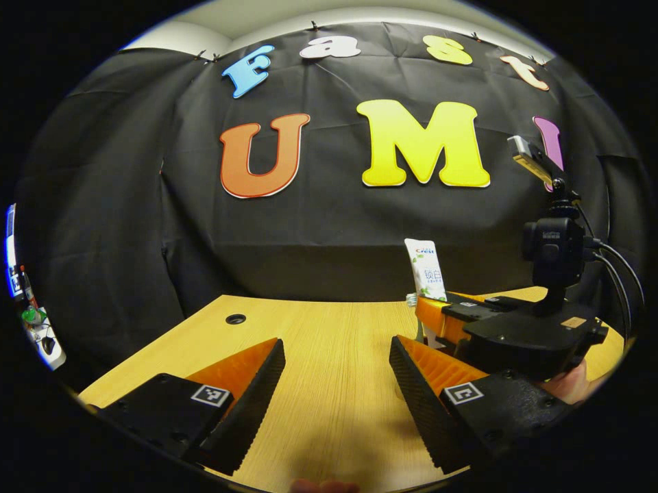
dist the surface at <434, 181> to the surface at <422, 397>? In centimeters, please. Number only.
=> 51.5
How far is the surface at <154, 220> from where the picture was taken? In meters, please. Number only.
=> 0.526
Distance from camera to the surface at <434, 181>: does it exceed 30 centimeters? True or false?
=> True
